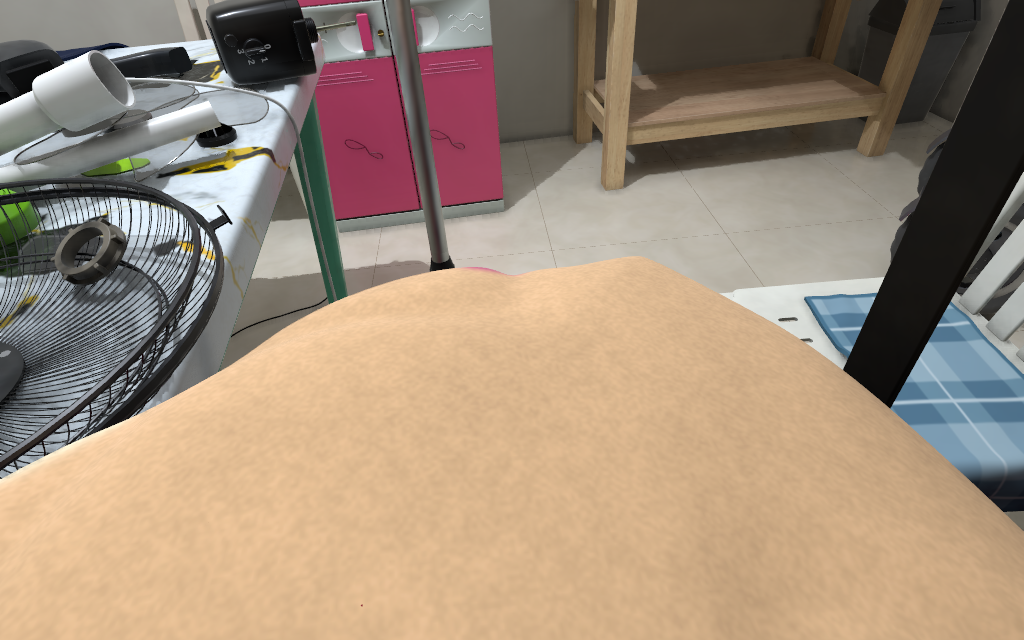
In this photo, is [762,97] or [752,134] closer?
[762,97]

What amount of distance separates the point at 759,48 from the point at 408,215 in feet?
5.603

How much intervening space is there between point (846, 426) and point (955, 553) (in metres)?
0.045

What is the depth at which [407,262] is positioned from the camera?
184.6 cm

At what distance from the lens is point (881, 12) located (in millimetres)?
2280

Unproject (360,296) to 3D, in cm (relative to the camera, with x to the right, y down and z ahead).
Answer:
(-6.3, -1.0, 23.5)

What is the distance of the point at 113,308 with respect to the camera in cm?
48.3

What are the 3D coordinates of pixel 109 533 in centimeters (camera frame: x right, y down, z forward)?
(-9.8, 5.2, 13.8)

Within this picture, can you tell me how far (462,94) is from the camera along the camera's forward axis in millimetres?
1774

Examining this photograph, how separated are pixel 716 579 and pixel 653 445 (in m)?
0.041

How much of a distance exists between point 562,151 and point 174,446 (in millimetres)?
2421

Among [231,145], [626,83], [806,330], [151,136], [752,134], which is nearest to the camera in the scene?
[151,136]

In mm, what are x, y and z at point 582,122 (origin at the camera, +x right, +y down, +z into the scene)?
(302, -847, 2426)

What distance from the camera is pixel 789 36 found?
2.440 meters

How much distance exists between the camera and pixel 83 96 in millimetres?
598

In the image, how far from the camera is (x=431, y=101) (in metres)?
1.772

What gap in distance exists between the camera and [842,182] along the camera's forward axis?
2.088m

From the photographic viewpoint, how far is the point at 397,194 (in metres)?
1.951

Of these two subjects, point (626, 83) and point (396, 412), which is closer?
point (396, 412)

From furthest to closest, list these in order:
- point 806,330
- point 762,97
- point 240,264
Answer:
1. point 762,97
2. point 806,330
3. point 240,264

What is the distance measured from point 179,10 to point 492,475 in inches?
91.10

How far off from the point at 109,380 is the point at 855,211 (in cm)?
217.3
